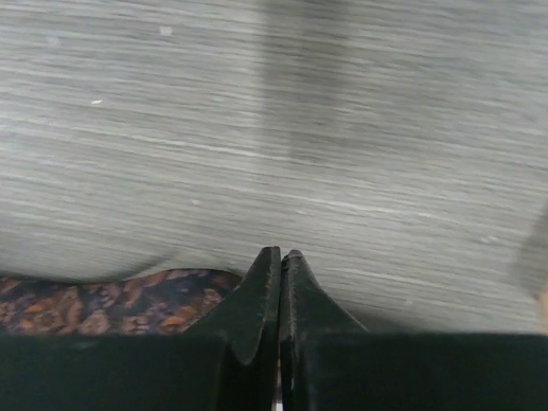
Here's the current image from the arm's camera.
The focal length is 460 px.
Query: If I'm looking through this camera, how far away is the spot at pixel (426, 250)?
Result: 18.1 centimetres
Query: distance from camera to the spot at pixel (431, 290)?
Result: 19.5 centimetres
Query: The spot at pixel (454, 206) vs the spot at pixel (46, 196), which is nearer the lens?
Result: the spot at pixel (454, 206)
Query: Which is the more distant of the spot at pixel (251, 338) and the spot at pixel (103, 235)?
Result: the spot at pixel (103, 235)
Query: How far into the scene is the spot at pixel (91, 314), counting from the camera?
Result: 23.2 centimetres
